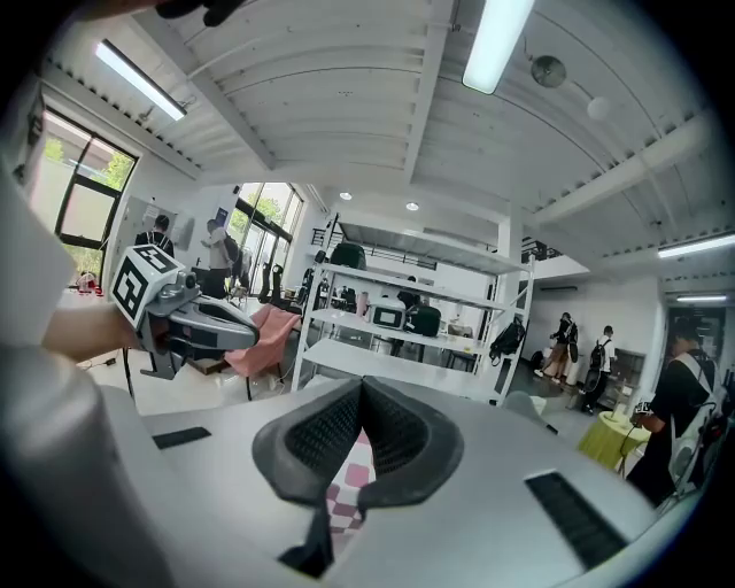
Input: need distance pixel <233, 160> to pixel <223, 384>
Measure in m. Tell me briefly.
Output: 3.12 m
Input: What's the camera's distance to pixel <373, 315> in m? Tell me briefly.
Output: Depth: 1.46 m.
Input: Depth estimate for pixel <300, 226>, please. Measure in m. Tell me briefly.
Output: Looks like 6.52 m.
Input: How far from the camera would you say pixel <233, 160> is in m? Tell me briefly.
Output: It's roughly 1.93 m from the lens.
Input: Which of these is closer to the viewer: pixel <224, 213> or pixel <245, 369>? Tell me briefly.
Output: pixel <245, 369>
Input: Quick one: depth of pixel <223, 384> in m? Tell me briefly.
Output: Looks like 1.41 m.
